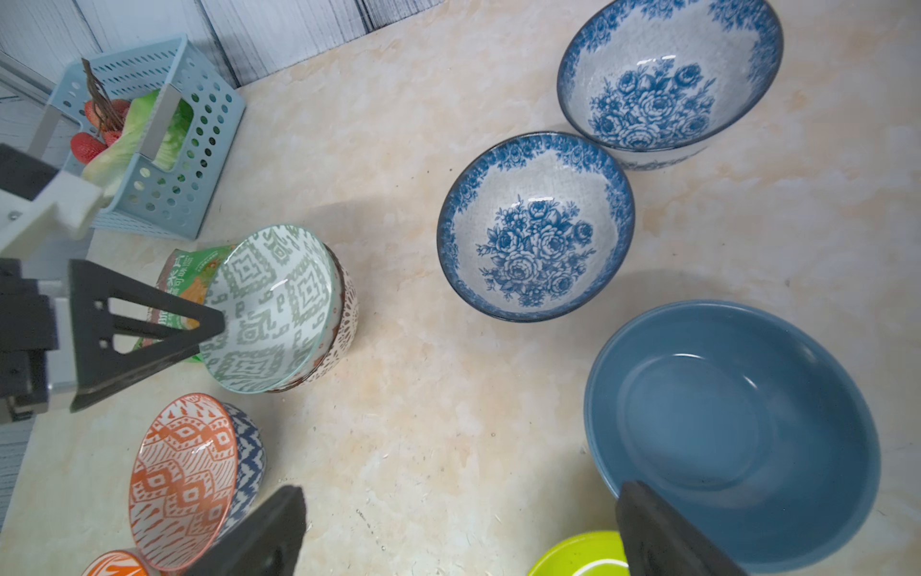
[request] Robot, is the plain blue bowl at (733, 433) under 39cm from your finger tips? Write 1 for yes and 0 for no.
[reply] 1
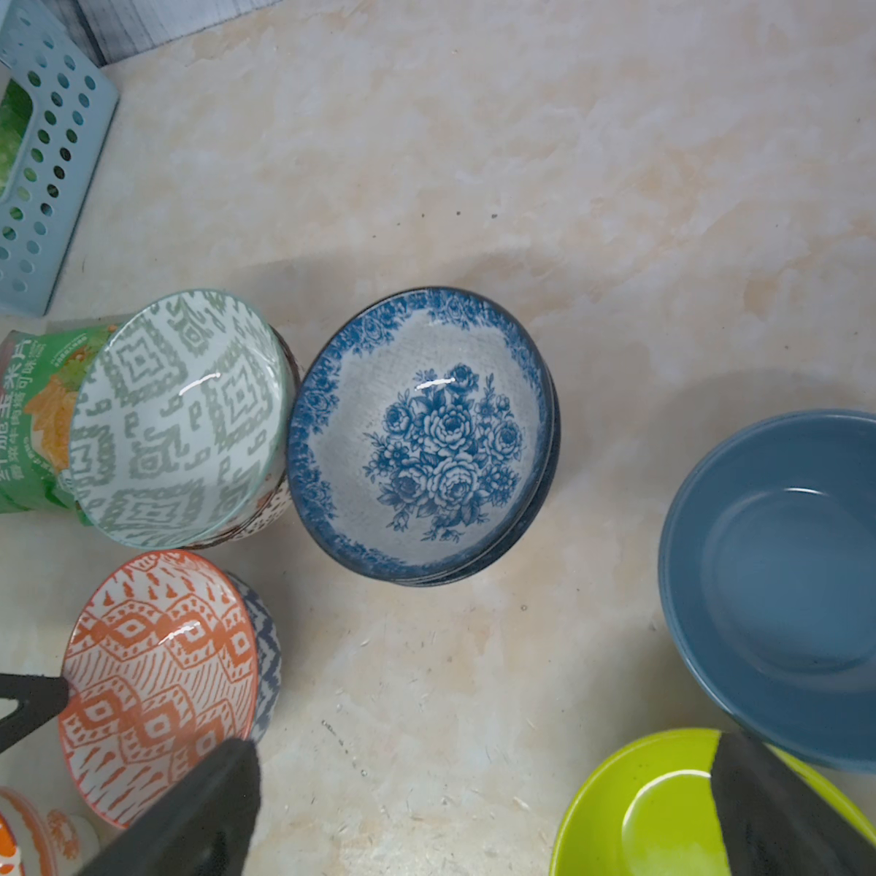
[request] Robot, is the plain blue bowl at (852, 588) under 10cm from your finger tips? Write 1 for yes and 0 for no.
[reply] 0
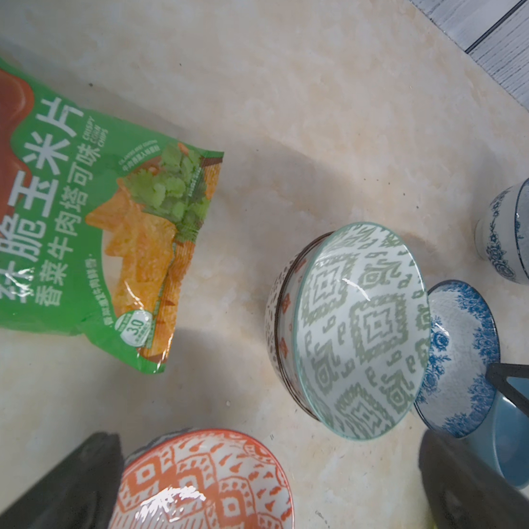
[request] Robot, is the orange-white diamond-patterned bowl at (202, 482) under 40cm from your finger tips? Write 1 for yes and 0 for no.
[reply] 1
